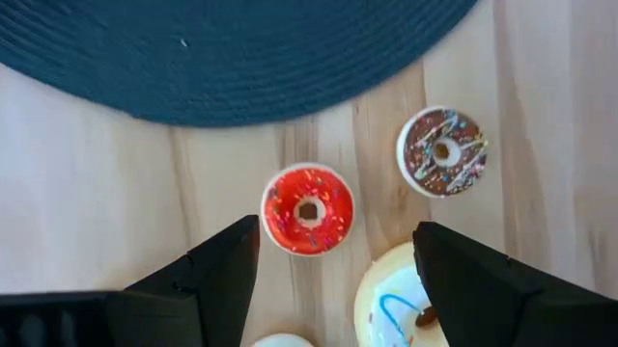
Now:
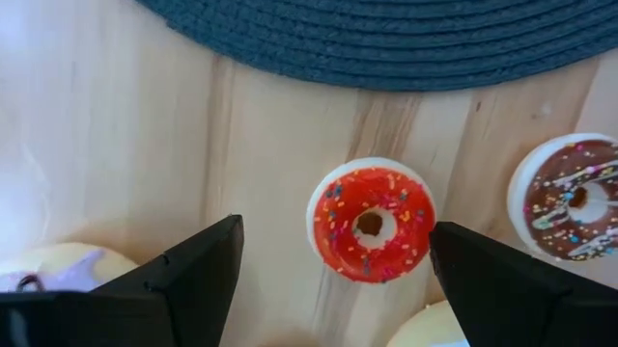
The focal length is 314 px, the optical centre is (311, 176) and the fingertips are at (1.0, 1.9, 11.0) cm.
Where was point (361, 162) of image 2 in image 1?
[287, 169]
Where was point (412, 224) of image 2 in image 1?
[333, 200]
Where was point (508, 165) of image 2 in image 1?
[391, 144]
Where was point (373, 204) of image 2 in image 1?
[301, 195]
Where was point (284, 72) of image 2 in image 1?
[218, 125]
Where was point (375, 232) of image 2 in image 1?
[314, 216]
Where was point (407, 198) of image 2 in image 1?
[322, 183]
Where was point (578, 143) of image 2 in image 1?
[423, 115]
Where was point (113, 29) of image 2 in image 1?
[93, 129]
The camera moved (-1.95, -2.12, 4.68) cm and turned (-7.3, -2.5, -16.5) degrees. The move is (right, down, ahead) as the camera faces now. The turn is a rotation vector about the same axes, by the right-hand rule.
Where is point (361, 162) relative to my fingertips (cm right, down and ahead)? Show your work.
Same point in image 1: (287, 169)
Lens distortion: small
Without the rotation = (287, 169) rotated by (7.3, 2.5, 16.5) degrees = (309, 125)
Parallax in x = 309 − 361 = -52 px
Pixels from centre = 309 − 311 = -2 px
Depth = (focal length × move right − pixels from centre × move ahead) / parallax = (314 × (-1.95) − (-2) × 4.68) / (-52) = (-612.3 − (-9.36)) / (-52) = -602.94 / (-52) = 11.6 cm
Right of the camera = (x − centre x) × depth / focal length = (361 − 311) × 11.6 / 314 = 1.8 cm
Down from the camera = (y − centre y) × depth / focal length = (162 − 176) × 11.6 / 314 = -0.5 cm
From the fingertips = (right, down, depth) − fingertips = (1.8, -0.5, 11.6) − (1.0, 1.9, 11.0) = (0.8, -2.4, 0.6) cm
If I closed now, would that point be between the fingertips? no
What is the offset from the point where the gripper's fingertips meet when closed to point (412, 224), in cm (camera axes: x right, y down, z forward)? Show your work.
Same point in image 1: (333, 200)
Lens distortion: small
Without the rotation = (333, 200) rotated by (7.3, 2.5, 16.5) degrees = (345, 168)
Parallax in x = 345 − 412 = -67 px
Pixels from centre = 345 − 311 = 34 px
Depth = (focal length × move right − pixels from centre × move ahead) / parallax = (314 × (-1.95) − 34 × 4.68) / (-67) = (-612.3 − 159.12) / (-67) = -771.42 / (-67) = 11.5 cm
Right of the camera = (x − centre x) × depth / focal length = (412 − 311) × 11.5 / 314 = 3.7 cm
Down from the camera = (y − centre y) × depth / focal length = (224 − 176) × 11.5 / 314 = 1.8 cm
From the fingertips = (right, down, depth) − fingertips = (3.7, 1.8, 11.5) − (1.0, 1.9, 11.0) = (2.7, -0.1, 0.5) cm
If I closed now, would that point be between the fingertips? maybe
